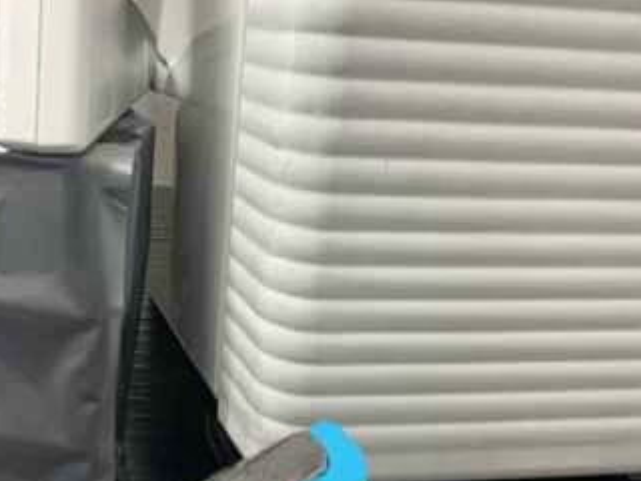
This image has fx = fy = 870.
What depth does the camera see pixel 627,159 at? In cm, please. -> Approx. 19.5cm
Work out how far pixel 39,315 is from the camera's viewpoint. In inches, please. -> Approx. 7.8in
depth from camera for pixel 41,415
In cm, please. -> Approx. 20.5cm
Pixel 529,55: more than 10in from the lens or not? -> No
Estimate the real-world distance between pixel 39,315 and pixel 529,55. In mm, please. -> Approx. 119mm
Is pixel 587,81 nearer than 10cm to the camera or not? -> No
